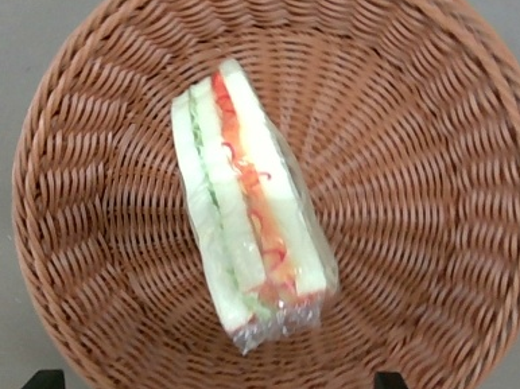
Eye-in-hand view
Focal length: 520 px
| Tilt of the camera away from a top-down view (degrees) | 8 |
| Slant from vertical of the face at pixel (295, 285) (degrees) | 70 |
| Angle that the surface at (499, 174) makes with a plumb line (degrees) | 26 |
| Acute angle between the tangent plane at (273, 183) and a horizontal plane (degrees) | 42 |
